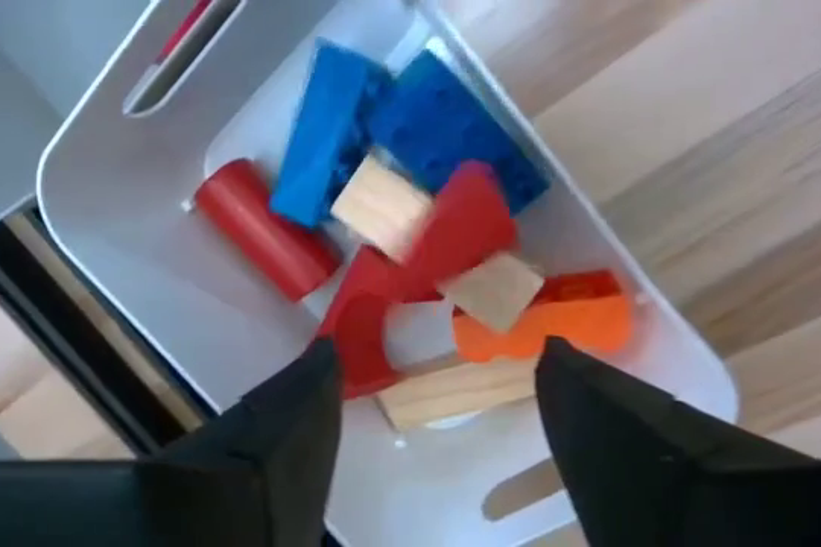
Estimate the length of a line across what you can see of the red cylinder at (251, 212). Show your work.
Actual span ≈ 6.2 cm
Edges: (213, 174), (323, 284)
Apparent span = √((323 - 213)² + (284 - 174)²) = 156 px
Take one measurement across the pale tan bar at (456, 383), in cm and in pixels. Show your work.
Actual span ≈ 2.4 cm
Edges: (452, 364), (465, 415)
Apparent span = √((465 - 452)² + (415 - 364)²) = 53 px
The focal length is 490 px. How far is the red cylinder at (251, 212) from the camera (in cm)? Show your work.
Depth = focal length · actual span / apparent span = 490 · 6.2 / 156 = 19.5 cm
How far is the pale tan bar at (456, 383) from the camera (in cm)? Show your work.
Depth = focal length · actual span / apparent span = 490 · 2.4 / 53 = 22.2 cm
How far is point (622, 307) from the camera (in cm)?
17.2
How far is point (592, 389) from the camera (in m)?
0.08
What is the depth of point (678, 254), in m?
0.20
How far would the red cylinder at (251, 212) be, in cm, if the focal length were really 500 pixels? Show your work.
Depth = focal length · actual span / apparent span = 500 · 6.2 / 156 = 19.9 cm
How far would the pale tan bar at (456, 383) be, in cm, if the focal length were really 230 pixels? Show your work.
Depth = focal length · actual span / apparent span = 230 · 2.4 / 53 = 10.4 cm
